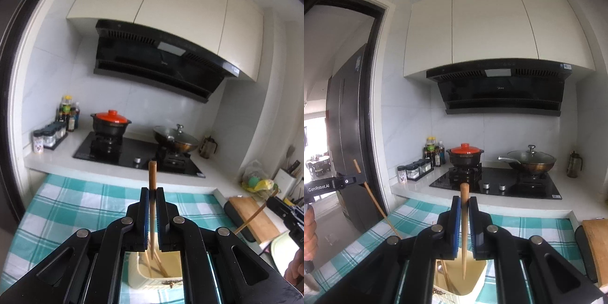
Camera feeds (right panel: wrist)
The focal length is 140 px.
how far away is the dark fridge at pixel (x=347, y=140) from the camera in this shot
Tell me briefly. Approximately 0.913 m.
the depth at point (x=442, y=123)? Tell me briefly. Roughly 1.268 m from the viewpoint.
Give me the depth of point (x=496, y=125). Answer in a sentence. That's 1.098 m.
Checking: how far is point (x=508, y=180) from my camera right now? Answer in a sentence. That's 0.845 m.
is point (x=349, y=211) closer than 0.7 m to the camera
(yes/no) no
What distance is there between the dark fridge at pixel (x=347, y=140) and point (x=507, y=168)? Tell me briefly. Somewhere around 1.305 m.
